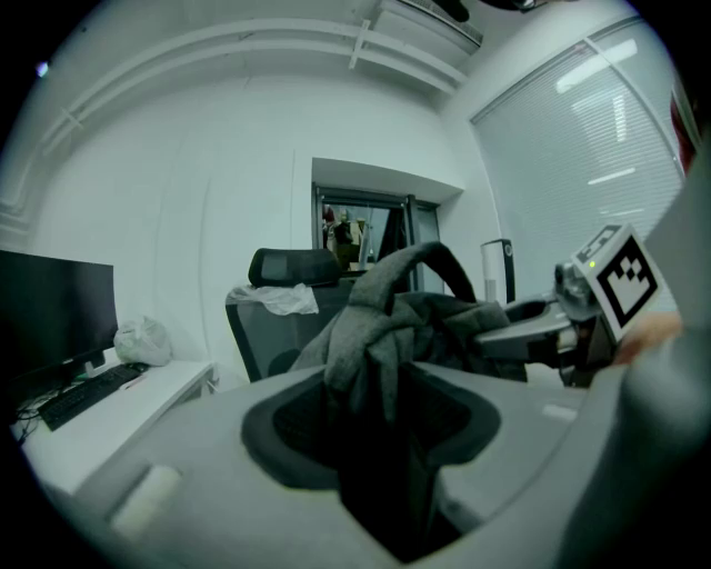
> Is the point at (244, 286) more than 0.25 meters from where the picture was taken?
Yes.
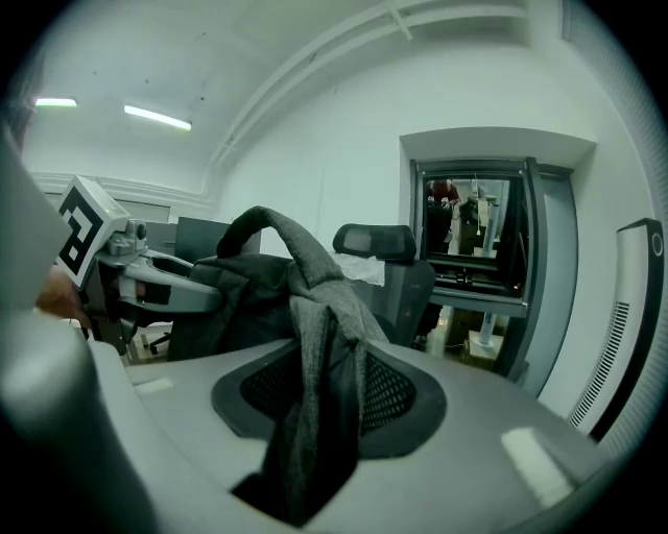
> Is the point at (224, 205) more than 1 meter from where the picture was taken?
Yes.
